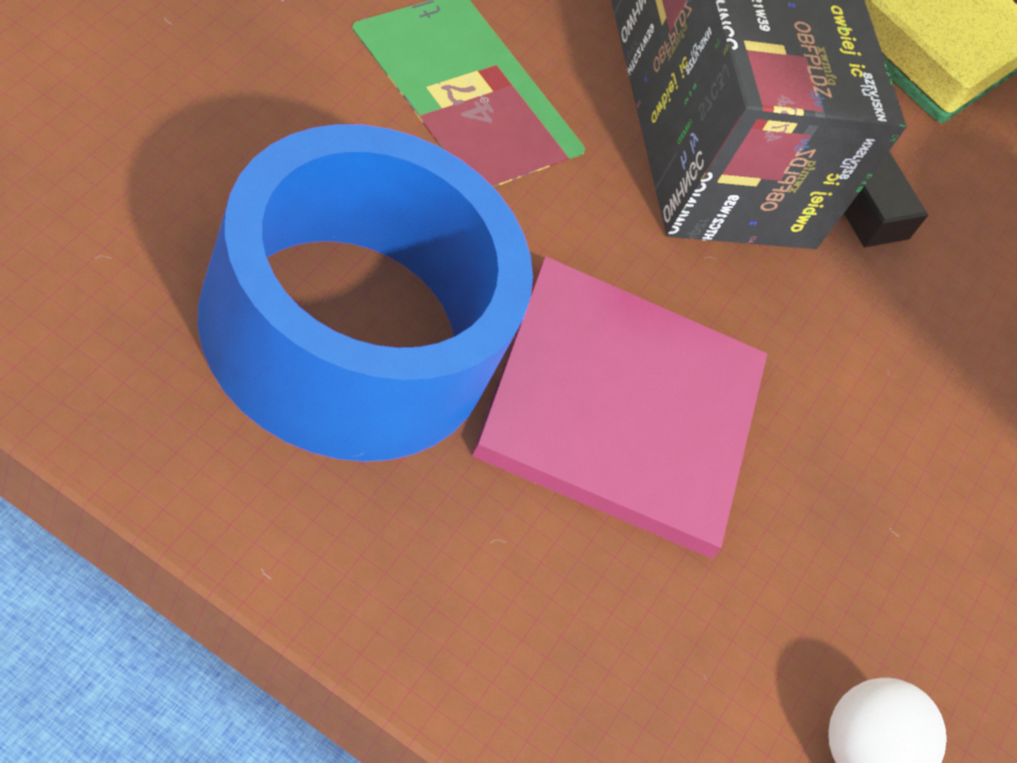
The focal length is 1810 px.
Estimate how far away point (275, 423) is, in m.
0.57
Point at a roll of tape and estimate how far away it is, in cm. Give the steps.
Position in the image: (395, 221)
Edge pixels: (284, 441), (432, 144)
Size in pixels = √((432 - 284)² + (441 - 144)²) = 332 px
Real size ≈ 10.9 cm
Distance = focal length × real size / size in pixels = 1810 × 10.9 / 332 = 59.4 cm
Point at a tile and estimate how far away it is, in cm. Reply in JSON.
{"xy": [624, 407], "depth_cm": 61.2}
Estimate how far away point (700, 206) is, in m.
0.66
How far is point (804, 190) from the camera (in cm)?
65.9
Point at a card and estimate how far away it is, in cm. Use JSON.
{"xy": [469, 88], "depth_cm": 68.1}
